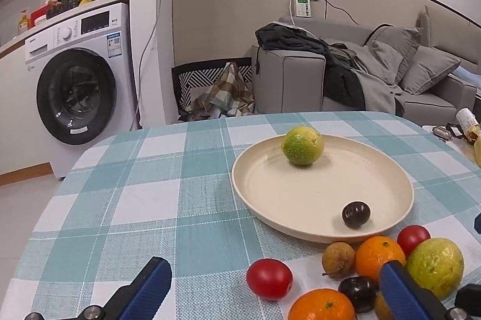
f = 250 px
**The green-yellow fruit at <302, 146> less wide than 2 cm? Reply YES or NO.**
NO.

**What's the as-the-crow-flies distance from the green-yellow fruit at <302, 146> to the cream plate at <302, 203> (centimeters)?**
About 7.1 cm.

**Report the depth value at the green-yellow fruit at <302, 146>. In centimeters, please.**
About 28.5 cm.

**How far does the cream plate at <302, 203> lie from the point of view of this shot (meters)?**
About 0.253 m.

